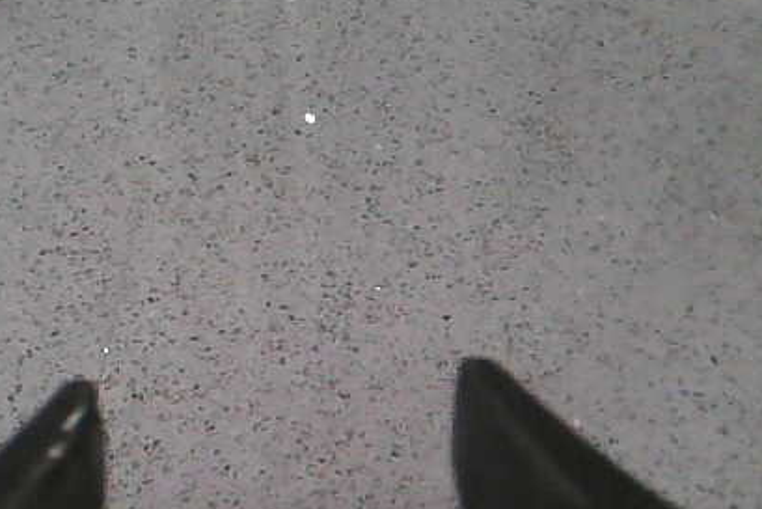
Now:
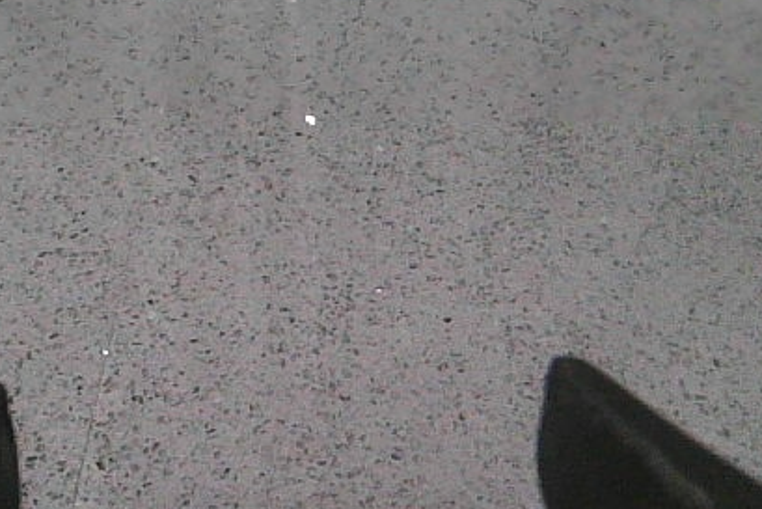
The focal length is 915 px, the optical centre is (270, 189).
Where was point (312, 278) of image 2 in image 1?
[311, 276]
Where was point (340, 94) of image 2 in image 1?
[339, 92]
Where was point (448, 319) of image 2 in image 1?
[447, 317]
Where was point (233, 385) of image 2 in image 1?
[233, 382]
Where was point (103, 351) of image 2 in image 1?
[103, 349]
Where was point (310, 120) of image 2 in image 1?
[309, 118]
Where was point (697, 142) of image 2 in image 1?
[695, 140]
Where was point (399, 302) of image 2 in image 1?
[398, 300]
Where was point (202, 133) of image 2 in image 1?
[201, 131]
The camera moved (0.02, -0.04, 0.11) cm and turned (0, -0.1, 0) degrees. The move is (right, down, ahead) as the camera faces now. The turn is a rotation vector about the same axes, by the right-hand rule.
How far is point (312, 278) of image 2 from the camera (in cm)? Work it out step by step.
Same point in image 1: (311, 276)
Lens distortion: small
With the camera's turn undone = (311, 276) rotated by (0, 0.1, 0) degrees = (313, 276)
Parallax in y = 276 - 278 = -2 px, too small to triangulate
Depth by eye ≈ 33.9 cm
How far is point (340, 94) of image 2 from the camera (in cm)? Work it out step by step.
Same point in image 1: (339, 92)
Lens distortion: small
With the camera's turn undone = (339, 92) rotated by (0, 0.1, 0) degrees = (341, 92)
Parallax in y = 92 - 94 = -2 px, too small to triangulate
Depth by eye ≈ 39.3 cm
